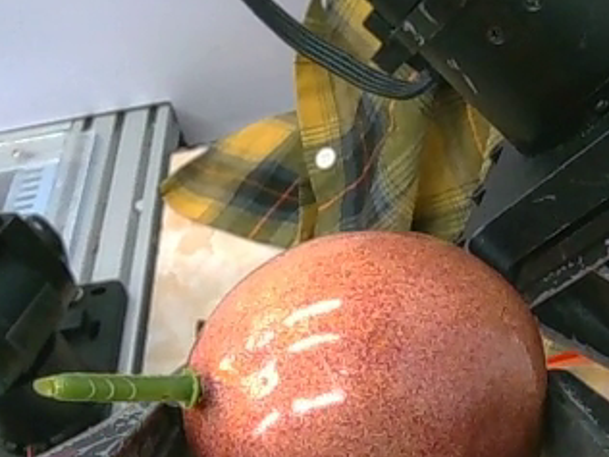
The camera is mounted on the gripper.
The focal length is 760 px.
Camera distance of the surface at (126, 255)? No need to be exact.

0.58 metres.

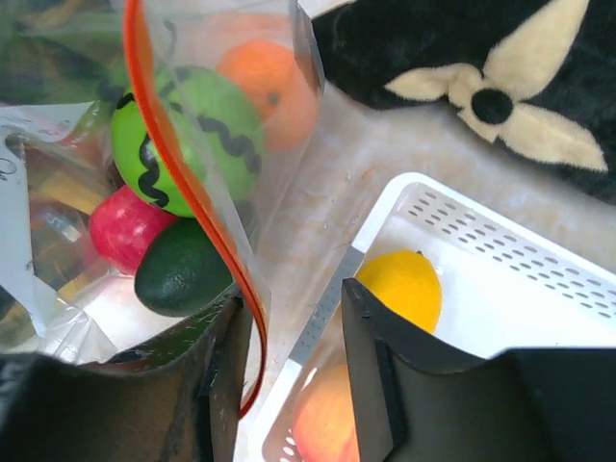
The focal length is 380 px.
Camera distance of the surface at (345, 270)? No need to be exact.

0.24 metres.

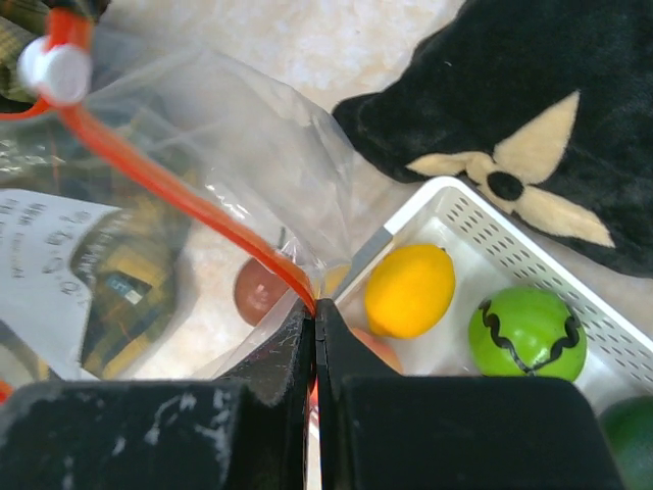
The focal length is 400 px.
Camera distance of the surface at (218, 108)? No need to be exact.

0.42 metres.

